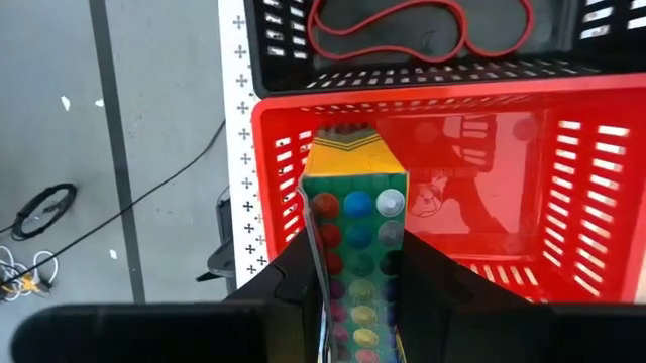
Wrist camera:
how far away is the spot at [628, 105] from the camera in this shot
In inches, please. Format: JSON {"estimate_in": 4.8}
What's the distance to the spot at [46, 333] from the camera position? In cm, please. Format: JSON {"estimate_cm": 3.5}
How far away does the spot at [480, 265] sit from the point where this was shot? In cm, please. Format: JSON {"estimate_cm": 19.3}
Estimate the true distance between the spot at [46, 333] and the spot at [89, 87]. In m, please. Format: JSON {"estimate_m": 1.680}
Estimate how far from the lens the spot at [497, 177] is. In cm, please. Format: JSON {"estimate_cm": 18.5}
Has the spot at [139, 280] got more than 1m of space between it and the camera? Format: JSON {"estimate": true}
